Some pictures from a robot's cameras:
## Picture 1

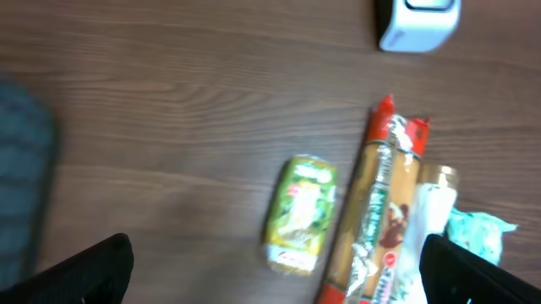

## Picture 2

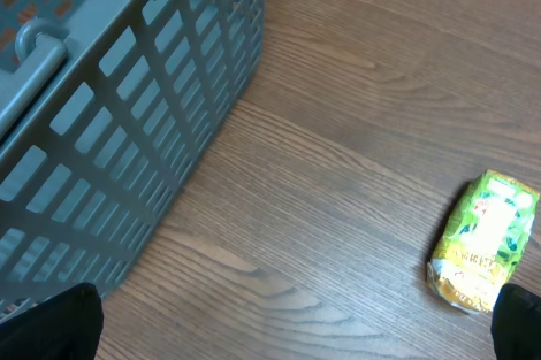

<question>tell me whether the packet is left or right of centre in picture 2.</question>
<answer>right</answer>
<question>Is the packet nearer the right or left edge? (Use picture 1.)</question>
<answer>right</answer>
